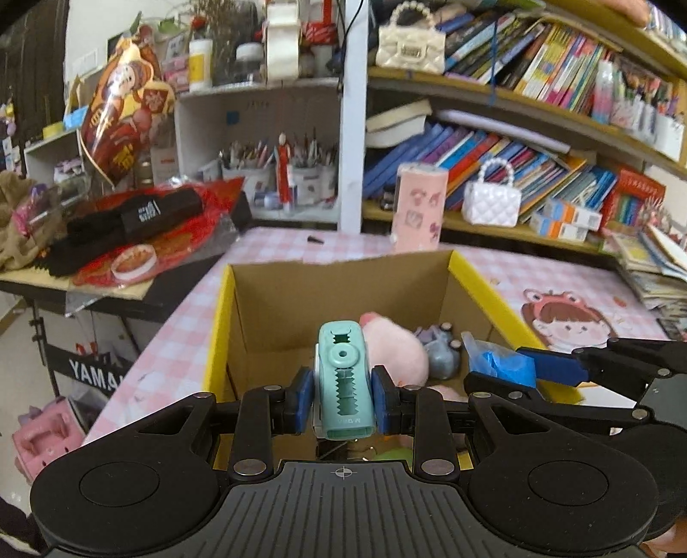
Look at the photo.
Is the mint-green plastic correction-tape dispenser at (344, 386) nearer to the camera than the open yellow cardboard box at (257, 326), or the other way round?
the mint-green plastic correction-tape dispenser
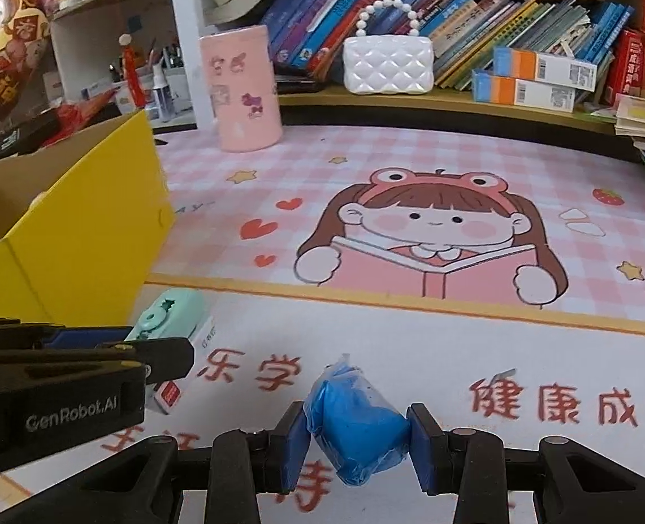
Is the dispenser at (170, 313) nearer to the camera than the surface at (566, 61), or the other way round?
the dispenser at (170, 313)
